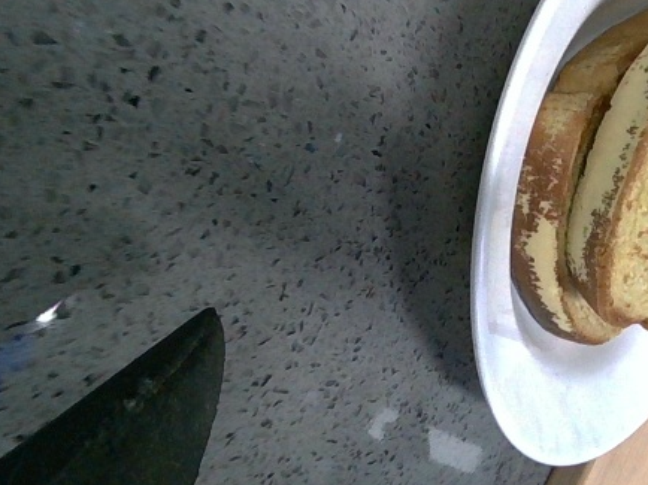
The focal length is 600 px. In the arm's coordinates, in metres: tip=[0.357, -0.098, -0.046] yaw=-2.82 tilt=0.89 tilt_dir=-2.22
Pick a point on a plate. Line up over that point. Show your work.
Plate: at (566, 400)
Going straight down, the gripper lands at: (286, 289)
Gap right in the picture ~ 0.102 m
Gap up in the picture ~ -0.048 m
Picture right, in the arm's axes = (cos(yaw), sin(yaw)) = (cos(-2.82), sin(-2.82)) = (-0.949, -0.316)
Picture up, in the arm's axes = (-sin(yaw), cos(yaw)) = (0.316, -0.949)
Move = gap right * picture right + gap up * picture up = 0.102 * (-0.949, -0.316) + (-0.048) * (0.316, -0.949) = (-0.112, 0.013) m
New position = tip + move = (0.357, -0.098) + (-0.112, 0.013) = (0.245, -0.085) m
Distance to move = sqrt((-0.112)**2 + 0.013**2) = 0.113 m
Lined up already (within 0.02 m)? 0.113 >= 0.02, so no
